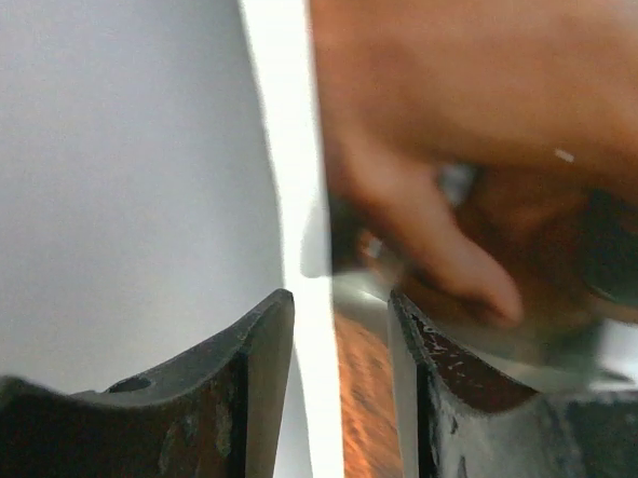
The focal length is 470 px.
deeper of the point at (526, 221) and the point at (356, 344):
the point at (356, 344)
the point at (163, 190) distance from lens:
0.143 metres
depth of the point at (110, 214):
0.129 metres
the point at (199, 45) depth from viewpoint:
0.130 metres
